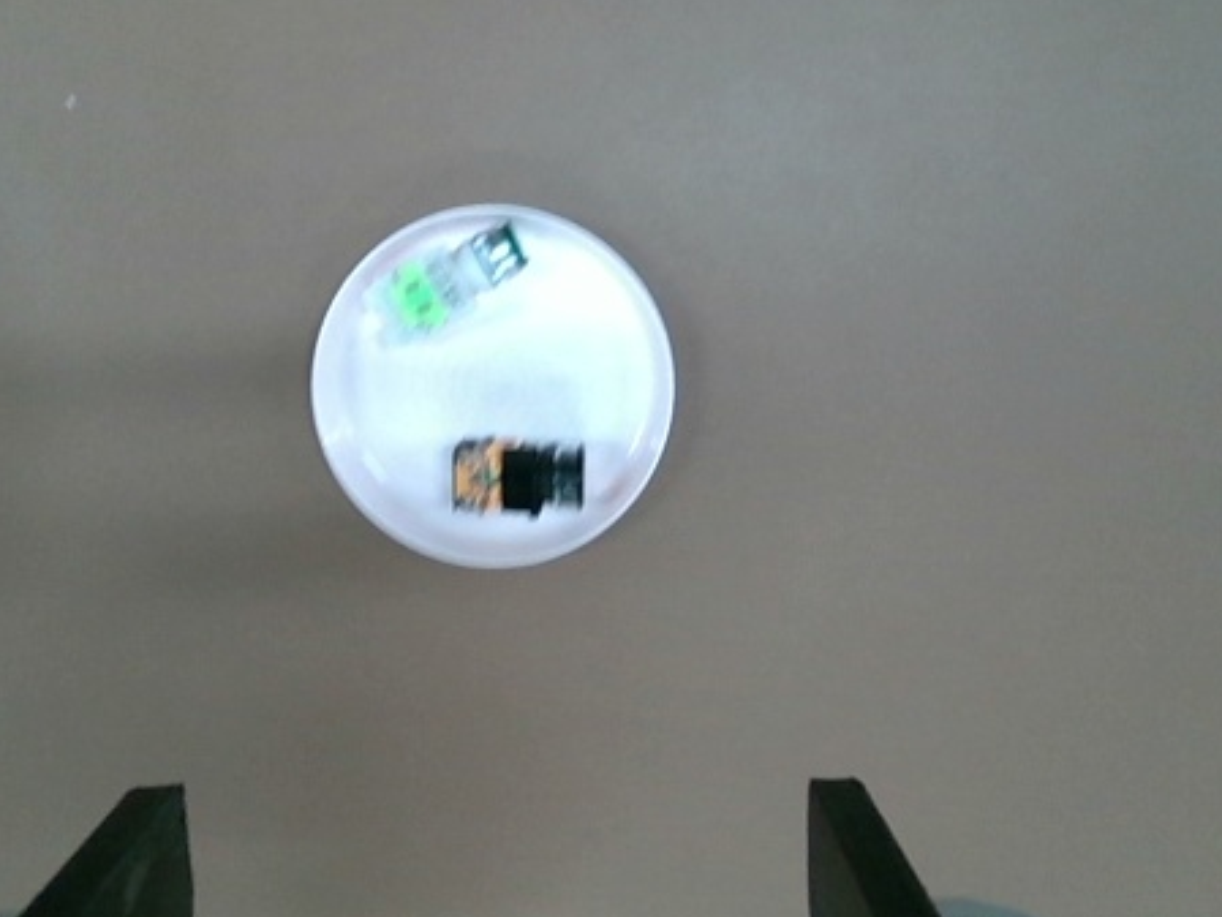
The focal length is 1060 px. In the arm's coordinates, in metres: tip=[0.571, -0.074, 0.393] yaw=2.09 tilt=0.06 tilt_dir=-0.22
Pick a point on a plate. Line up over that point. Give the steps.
Plate: at (556, 357)
Where the gripper would land: (570, 409)
Offset right in the image ≈ -0.007 m
Offset up in the image ≈ 0.027 m
Image right, in the arm's axes = (cos(yaw), sin(yaw)) = (cos(2.09), sin(2.09)) = (-0.496, 0.868)
Image up, in the arm's axes = (-sin(yaw), cos(yaw)) = (-0.868, -0.496)
Move = offset right × image right + offset up × image up = -0.007 × (-0.496, 0.868) + 0.027 × (-0.868, -0.496) = (-0.020, -0.019) m
Goal = tip + move = (0.571, -0.074) + (-0.020, -0.019) = (0.551, -0.093) m
Distance to move = √((-0.020)² + (-0.019)²) = 0.028 m
Lined up before moving (within 0.02 m)? 0.028 ≥ 0.02, so no
